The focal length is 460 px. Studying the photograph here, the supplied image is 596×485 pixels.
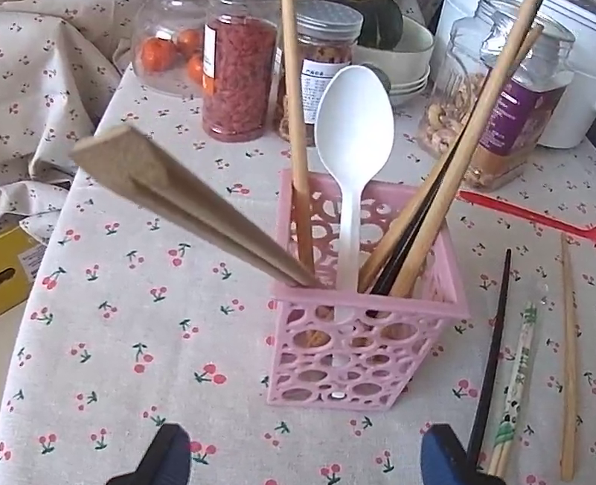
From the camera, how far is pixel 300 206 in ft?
0.683

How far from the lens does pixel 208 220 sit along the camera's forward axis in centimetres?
8.7

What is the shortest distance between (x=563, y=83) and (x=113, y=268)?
388 millimetres

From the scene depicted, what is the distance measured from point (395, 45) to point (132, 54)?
0.882ft

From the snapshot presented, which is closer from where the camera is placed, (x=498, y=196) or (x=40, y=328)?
(x=40, y=328)

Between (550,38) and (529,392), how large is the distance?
0.268 m

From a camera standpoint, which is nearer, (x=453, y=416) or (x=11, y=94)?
(x=453, y=416)

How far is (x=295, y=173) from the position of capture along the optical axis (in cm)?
20.3

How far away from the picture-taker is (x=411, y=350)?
19.1 cm

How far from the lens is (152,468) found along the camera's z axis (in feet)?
0.277

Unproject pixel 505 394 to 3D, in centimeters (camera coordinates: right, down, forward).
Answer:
(13.0, 9.1, 25.3)

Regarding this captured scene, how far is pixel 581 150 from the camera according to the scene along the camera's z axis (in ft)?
1.632

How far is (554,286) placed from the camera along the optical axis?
32.7 cm

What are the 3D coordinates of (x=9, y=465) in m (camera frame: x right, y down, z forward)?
(-0.154, 0.109, 0.184)

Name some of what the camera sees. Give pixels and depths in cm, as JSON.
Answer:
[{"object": "red plastic spoon", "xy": [540, 217], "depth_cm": 38.0}, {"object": "pink perforated plastic basket", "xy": [369, 328], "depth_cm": 18.3}, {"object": "white plastic spoon", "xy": [352, 134], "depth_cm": 20.3}, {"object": "bare wooden chopstick", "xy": [568, 365], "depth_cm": 26.9}, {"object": "black chopstick", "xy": [490, 366], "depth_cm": 26.2}]

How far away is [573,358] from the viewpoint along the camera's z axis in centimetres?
27.2

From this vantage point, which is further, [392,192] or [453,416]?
[453,416]

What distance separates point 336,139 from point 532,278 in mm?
221
